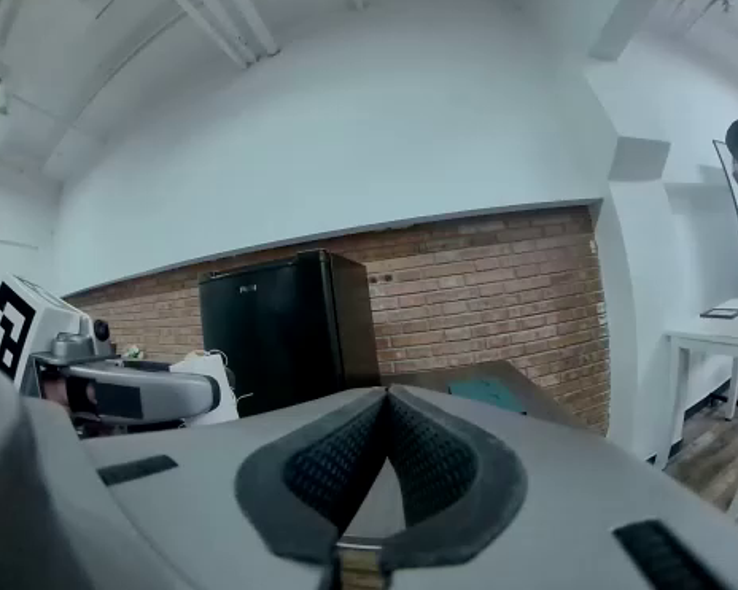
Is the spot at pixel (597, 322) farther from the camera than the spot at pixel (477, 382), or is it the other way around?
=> The spot at pixel (597, 322)
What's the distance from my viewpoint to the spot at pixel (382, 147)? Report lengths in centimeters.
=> 97cm
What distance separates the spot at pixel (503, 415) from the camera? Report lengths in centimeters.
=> 7cm
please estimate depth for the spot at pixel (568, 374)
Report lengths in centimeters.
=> 90cm
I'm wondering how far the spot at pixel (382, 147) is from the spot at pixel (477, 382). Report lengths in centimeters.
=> 102cm
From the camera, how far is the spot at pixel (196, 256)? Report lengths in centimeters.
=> 118cm
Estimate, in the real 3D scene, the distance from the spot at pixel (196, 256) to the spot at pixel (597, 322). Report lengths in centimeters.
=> 209cm
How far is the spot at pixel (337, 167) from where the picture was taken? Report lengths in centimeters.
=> 101cm
